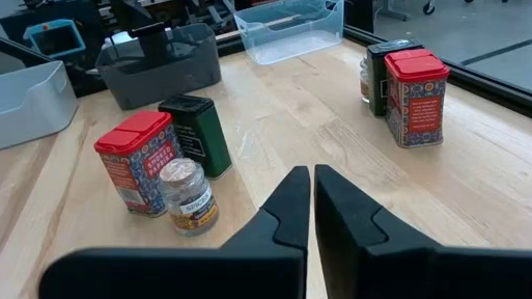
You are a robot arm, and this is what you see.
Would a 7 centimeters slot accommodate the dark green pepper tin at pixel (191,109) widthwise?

yes

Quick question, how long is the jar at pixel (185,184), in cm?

7 centimeters

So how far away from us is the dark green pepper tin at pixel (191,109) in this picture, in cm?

32 centimeters

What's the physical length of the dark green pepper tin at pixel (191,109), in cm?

9 centimeters

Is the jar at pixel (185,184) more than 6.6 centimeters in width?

no

